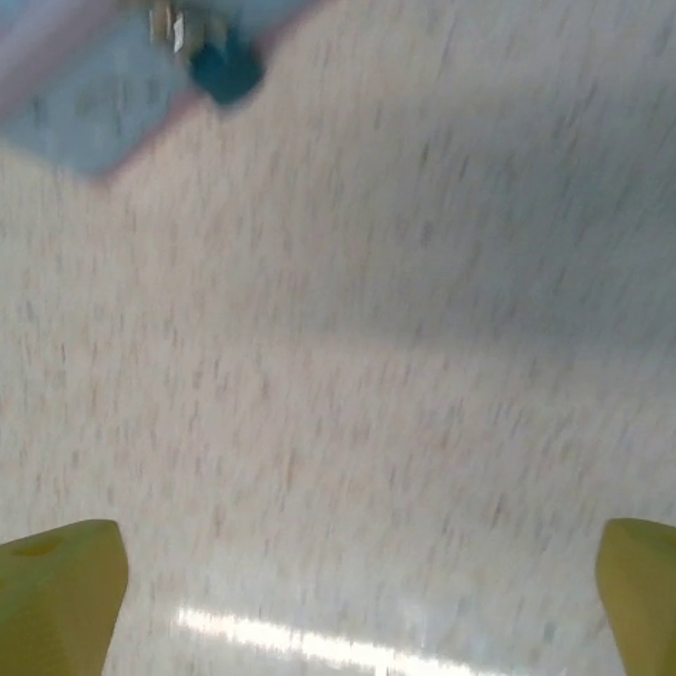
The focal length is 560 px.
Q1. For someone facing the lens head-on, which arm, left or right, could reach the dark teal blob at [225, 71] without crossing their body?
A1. right

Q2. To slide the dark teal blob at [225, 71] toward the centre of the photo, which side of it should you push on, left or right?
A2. left

